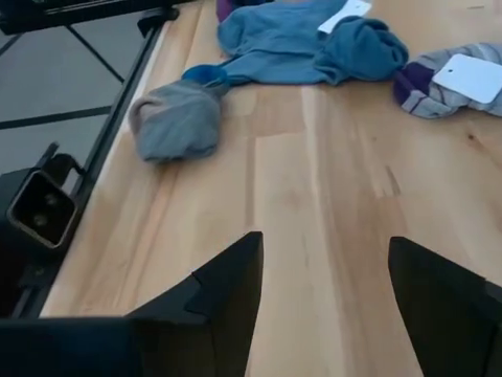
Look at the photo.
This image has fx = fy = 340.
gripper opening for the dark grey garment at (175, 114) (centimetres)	7.5
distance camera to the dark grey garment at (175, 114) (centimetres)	27.2
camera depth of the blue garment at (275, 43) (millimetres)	364
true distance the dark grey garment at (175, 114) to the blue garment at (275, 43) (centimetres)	15.4
